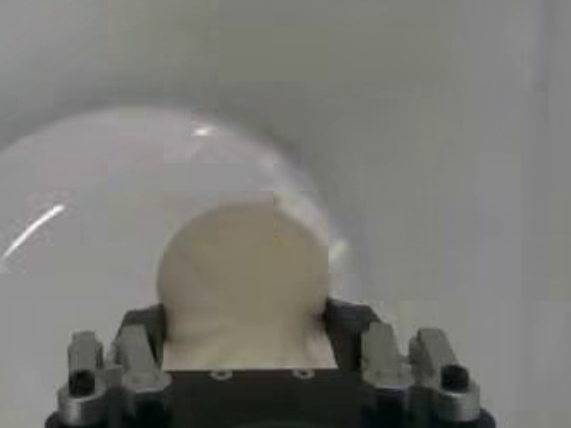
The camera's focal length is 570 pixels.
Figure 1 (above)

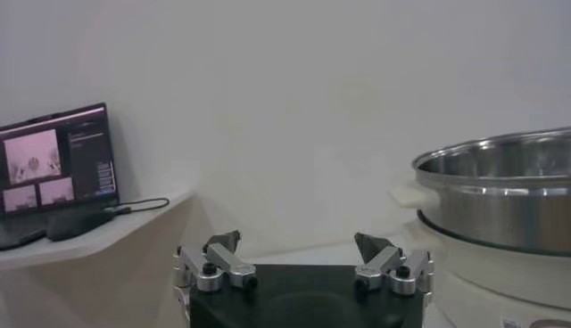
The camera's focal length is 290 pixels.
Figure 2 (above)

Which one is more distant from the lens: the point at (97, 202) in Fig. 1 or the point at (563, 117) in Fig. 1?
point at (563, 117) in Fig. 1

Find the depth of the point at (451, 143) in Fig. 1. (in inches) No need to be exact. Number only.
19

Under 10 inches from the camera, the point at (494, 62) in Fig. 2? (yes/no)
no

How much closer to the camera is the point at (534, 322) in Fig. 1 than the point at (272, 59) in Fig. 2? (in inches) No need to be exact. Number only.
6

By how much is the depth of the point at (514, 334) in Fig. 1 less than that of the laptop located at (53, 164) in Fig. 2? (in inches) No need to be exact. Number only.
9

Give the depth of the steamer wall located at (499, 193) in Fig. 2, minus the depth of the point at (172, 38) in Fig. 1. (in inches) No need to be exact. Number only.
-4

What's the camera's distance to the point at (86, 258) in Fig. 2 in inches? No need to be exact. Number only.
31

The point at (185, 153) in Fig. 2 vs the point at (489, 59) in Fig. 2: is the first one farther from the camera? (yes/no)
yes

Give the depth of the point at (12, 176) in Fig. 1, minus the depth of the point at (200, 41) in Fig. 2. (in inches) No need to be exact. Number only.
-14

